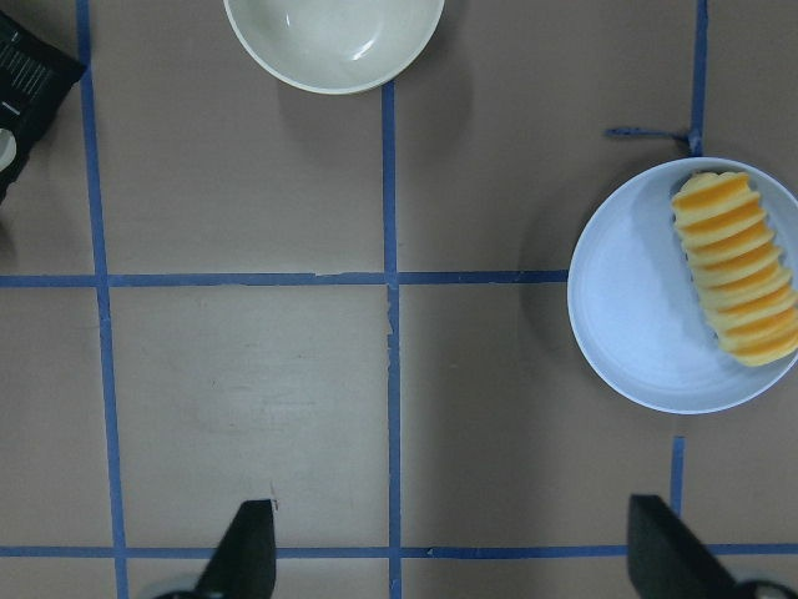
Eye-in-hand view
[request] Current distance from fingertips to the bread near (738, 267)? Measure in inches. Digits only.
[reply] 14.3
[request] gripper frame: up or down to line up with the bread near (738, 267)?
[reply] up
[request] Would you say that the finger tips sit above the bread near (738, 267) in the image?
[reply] no
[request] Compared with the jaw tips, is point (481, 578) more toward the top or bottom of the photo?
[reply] bottom
